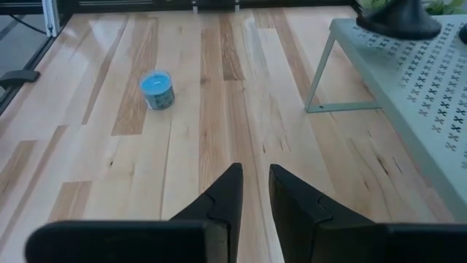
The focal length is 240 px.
Q1. Which horizontal and vertical shift centers the end effector on the black holder @ x=401, y=21? Roughly is fine.
A1. 144 millimeters to the right, 75 millimeters up.

Q2. fingertips to the blue holder @ x=156, y=81 under 500 millimeters?
A2. Yes.

Q3. Would the hand remain short of the black holder @ x=401, y=21 following a 80 millimeters forward move along its axis?
A3. Yes.

